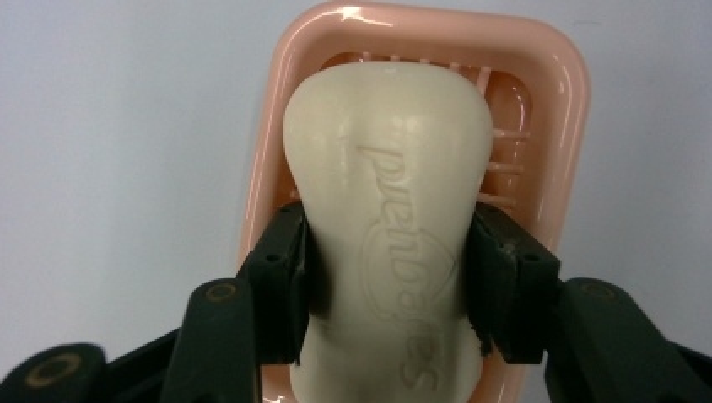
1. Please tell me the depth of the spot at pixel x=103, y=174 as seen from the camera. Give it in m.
It's 0.159 m away.
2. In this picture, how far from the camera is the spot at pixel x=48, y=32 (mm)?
Maybe 162 mm.
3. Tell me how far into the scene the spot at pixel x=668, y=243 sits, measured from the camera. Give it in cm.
That's 11.7 cm.
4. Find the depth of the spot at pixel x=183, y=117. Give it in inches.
Maybe 5.9 in.
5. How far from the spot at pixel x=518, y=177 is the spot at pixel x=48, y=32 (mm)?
204 mm or so.
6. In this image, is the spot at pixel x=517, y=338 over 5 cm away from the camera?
yes
